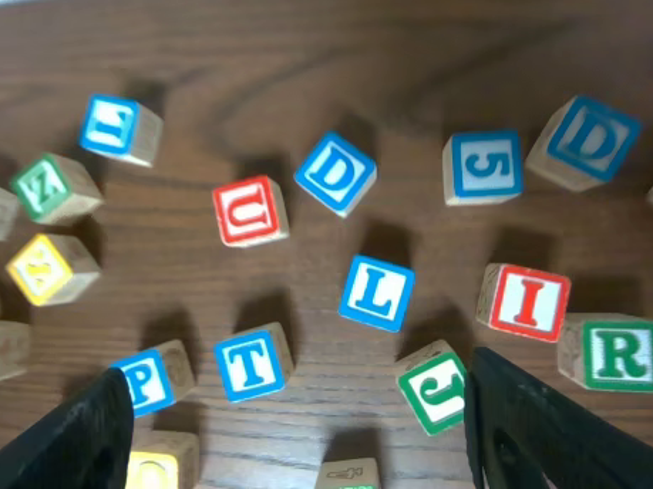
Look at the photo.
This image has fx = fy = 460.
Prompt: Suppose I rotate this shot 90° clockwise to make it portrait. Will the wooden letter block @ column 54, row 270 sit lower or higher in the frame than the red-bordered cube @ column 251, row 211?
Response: higher

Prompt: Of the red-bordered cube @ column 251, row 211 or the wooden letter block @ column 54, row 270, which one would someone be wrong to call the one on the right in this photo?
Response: the wooden letter block

